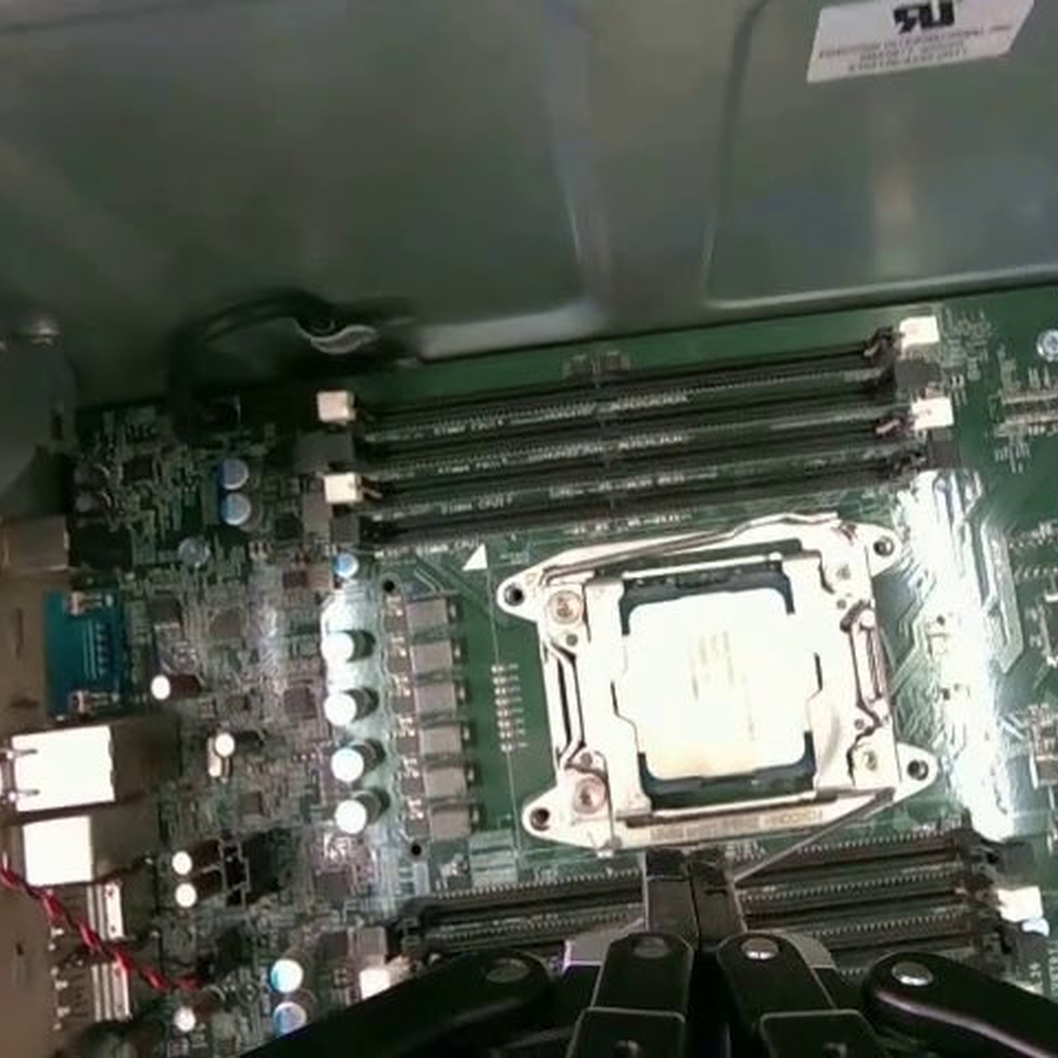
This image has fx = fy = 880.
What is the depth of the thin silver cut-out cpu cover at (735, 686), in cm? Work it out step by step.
Physical size: about 8.4 cm
Endpoints: (548, 718), (887, 661)
Size in the image = sqrt((887 - 548)^2 + (718 - 661)^2) = 344 px
Depth = focal length * physical size / size in the image = 880 * 8.4 / 344 = 21.5 cm
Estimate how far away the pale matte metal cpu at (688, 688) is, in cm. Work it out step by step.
Physical size: about 8.4 cm
Endpoints: (547, 712), (884, 657)
Size in the image = sqrt((884 - 547)^2 + (712 - 657)^2) = 341 px
Depth = focal length * physical size / size in the image = 880 * 8.4 / 341 = 21.7 cm
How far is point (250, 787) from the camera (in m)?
0.219
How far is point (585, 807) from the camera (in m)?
0.210
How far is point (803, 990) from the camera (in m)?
0.098
